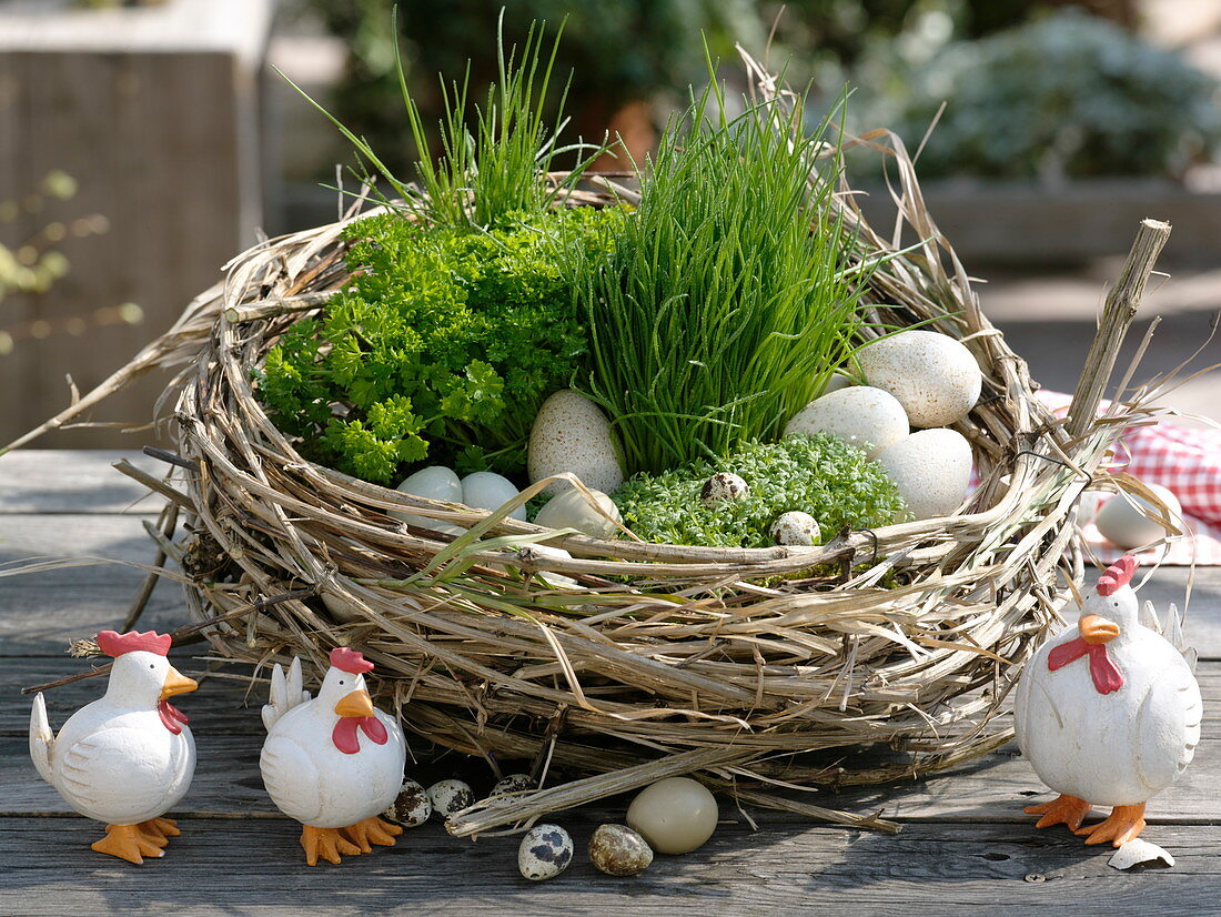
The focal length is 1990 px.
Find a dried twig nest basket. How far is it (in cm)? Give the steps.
Pixel: (624, 598)
Edge pixels: (162, 538), (1060, 598)
Size in pixels = sqrt((1060 - 162)^2 + (598 - 538)^2) = 900 px
Physical size ≈ 47.1 cm
Depth = focal length * physical size / size in pixels = 1990 * 47.1 / 900 = 104.1 cm
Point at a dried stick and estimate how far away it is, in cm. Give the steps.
Pixel: (1114, 322)
Edge pixels: (1071, 435), (1157, 220)
Size in pixels = sqrt((1157 - 1071)^2 + (435 - 220)^2) = 232 px
Physical size ≈ 13.1 cm
Depth = focal length * physical size / size in pixels = 1990 * 13.1 / 232 = 112.4 cm
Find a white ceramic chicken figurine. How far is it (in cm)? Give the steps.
Pixel: (1107, 713)
Edge pixels: (1095, 843), (1121, 560)
Size in pixels = sqrt((1121 - 1095)^2 + (843 - 560)^2) = 284 px
Physical size ≈ 14.3 cm
Depth = focal length * physical size / size in pixels = 1990 * 14.3 / 284 = 100.2 cm
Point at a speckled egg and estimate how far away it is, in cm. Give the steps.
Pixel: (854, 417)
Edge pixels: (793, 416), (906, 420)
Size in pixels = sqrt((906 - 793)^2 + (420 - 416)^2) = 113 px
Physical size ≈ 6.7 cm
Depth = focal length * physical size / size in pixels = 1990 * 6.7 / 113 = 118.0 cm
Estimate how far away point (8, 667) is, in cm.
119.8
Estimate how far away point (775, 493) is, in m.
1.096
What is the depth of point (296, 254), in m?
1.284
